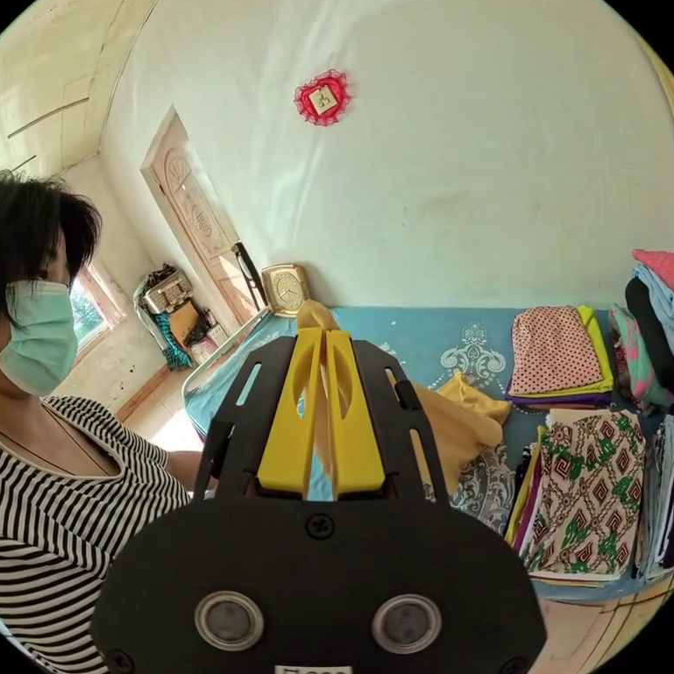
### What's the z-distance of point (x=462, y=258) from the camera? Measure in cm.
91

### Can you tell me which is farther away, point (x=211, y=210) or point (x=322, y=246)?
point (x=211, y=210)

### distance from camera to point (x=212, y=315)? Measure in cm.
247

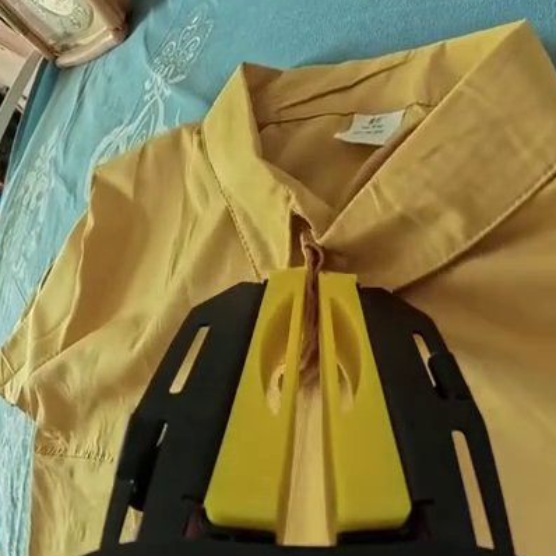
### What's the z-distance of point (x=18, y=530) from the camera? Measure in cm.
40

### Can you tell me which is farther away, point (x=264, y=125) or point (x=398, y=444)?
point (x=264, y=125)

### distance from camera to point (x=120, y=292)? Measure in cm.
30

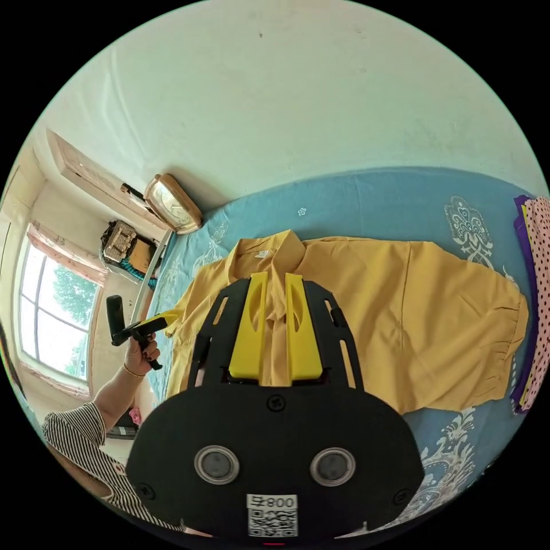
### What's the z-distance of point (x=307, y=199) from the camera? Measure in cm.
37

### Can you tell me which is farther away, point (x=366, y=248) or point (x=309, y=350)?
point (x=366, y=248)

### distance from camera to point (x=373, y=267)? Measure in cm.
22

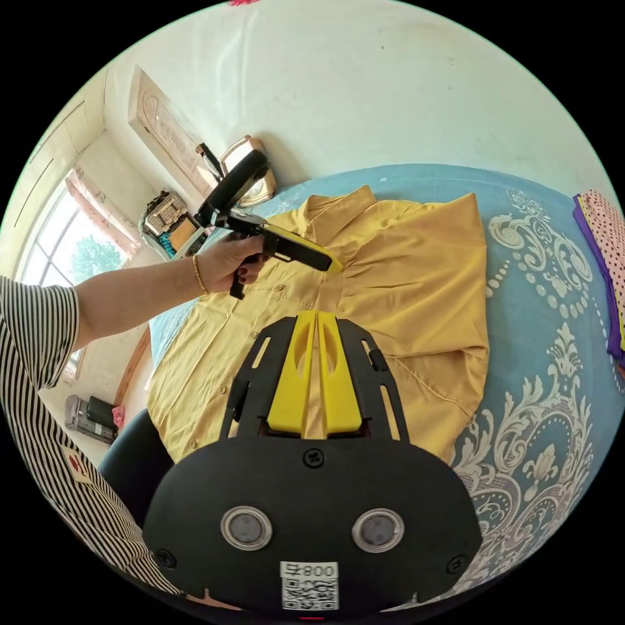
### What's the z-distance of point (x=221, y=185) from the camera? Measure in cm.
17

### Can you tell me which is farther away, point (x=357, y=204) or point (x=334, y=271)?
point (x=357, y=204)

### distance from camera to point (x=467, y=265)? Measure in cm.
18

